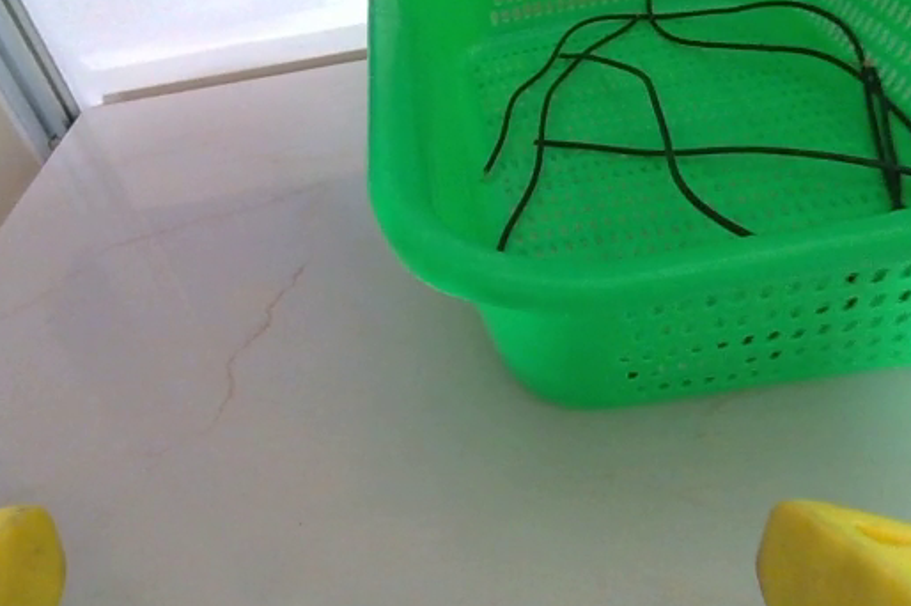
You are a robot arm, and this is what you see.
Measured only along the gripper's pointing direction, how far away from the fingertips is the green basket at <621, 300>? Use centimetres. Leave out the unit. 8.0
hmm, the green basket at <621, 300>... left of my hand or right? right
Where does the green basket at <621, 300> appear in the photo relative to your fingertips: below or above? above
